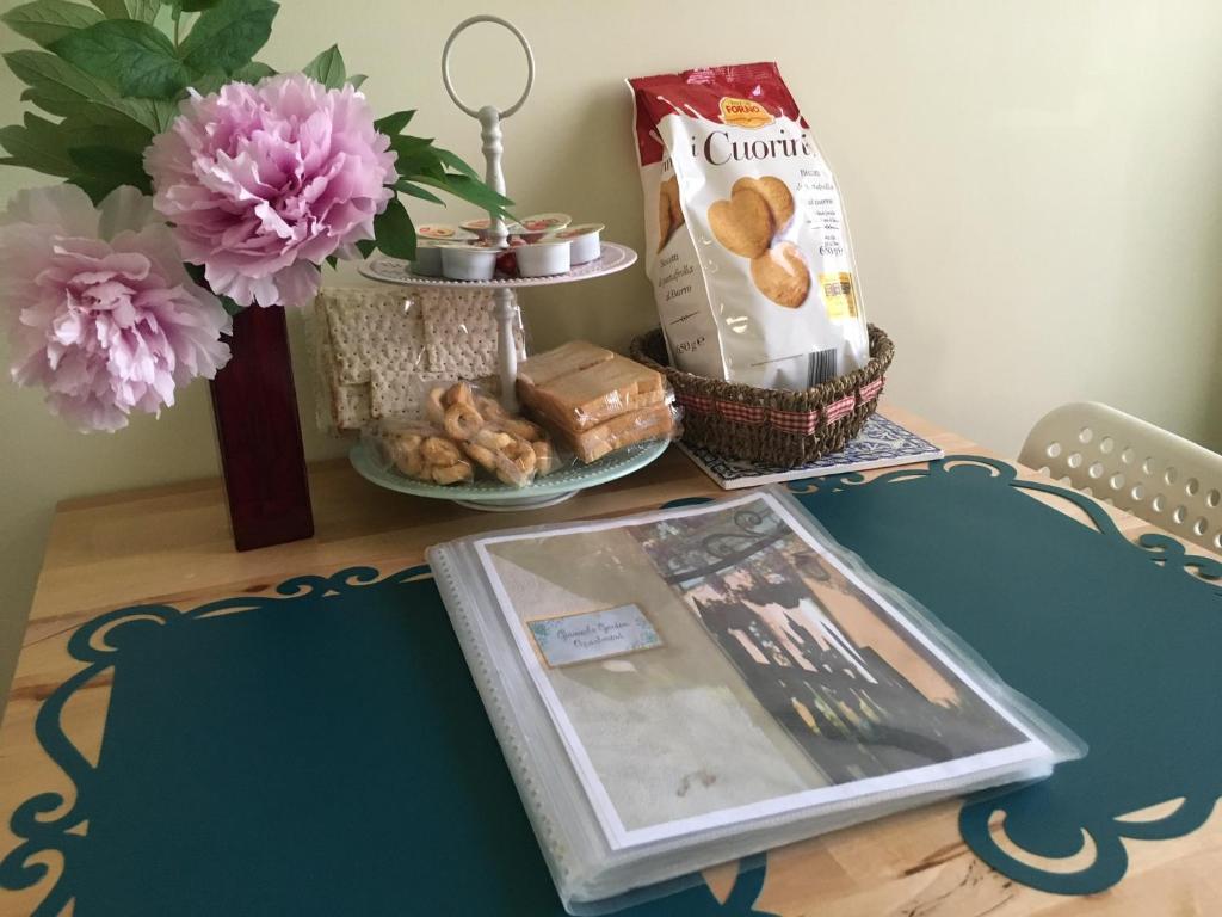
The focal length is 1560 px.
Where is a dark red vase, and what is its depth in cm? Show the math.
Location: (260, 434)
Edge pixels: (253, 308), (270, 543)
Apparent size = sqrt((270 - 253)^2 + (543 - 308)^2) = 236 px
Physical size ≈ 16.1 cm
Distance from the camera = focal length * physical size / apparent size = 1560 * 16.1 / 236 = 106.4 cm
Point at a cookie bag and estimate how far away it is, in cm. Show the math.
Location: (746, 231)
Edge pixels: (695, 71), (795, 387)
Apparent size = sqrt((795 - 695)^2 + (387 - 71)^2) = 331 px
Physical size ≈ 26.1 cm
Distance from the camera = focal length * physical size / apparent size = 1560 * 26.1 / 331 = 123.0 cm
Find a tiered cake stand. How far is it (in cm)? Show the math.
Location: (507, 327)
Edge pixels: (481, 16), (514, 508)
Apparent size = sqrt((514 - 481)^2 + (508 - 16)^2) = 493 px
Physical size ≈ 35.6 cm
Distance from the camera = focal length * physical size / apparent size = 1560 * 35.6 / 493 = 112.6 cm
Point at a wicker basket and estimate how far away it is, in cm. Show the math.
Location: (772, 408)
Edge pixels: (633, 357), (872, 411)
Apparent size = sqrt((872 - 633)^2 + (411 - 357)^2) = 245 px
Physical size ≈ 18.7 cm
Distance from the camera = focal length * physical size / apparent size = 1560 * 18.7 / 245 = 119.1 cm
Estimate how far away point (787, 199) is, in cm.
123.7
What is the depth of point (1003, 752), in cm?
86.9
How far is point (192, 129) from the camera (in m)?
0.92
